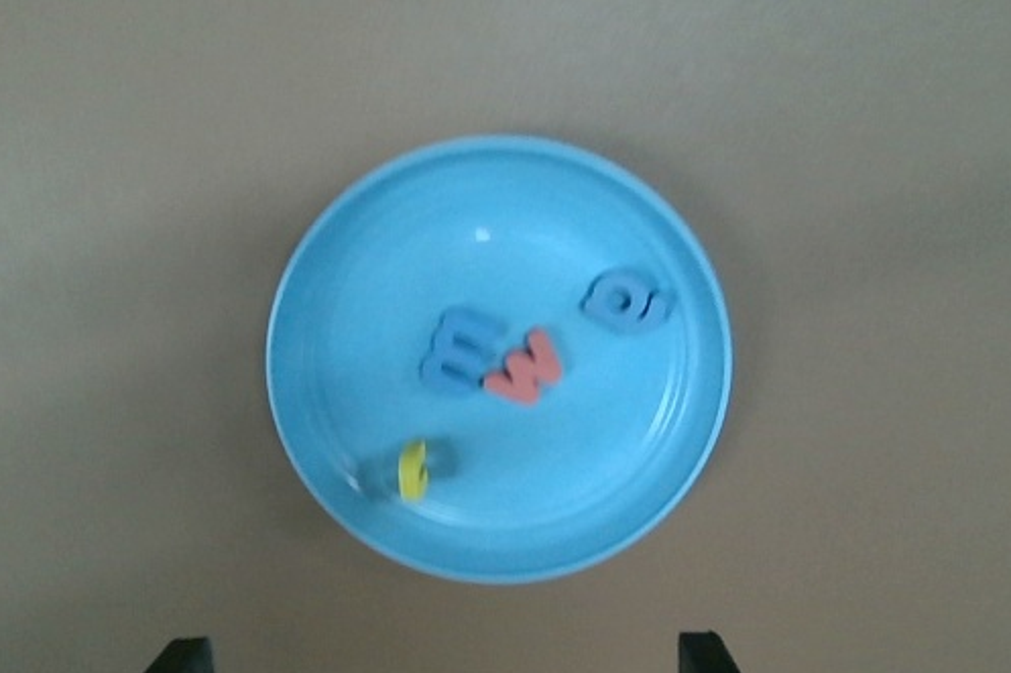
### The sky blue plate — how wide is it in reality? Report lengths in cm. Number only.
19.7

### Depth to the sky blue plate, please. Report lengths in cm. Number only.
34.1

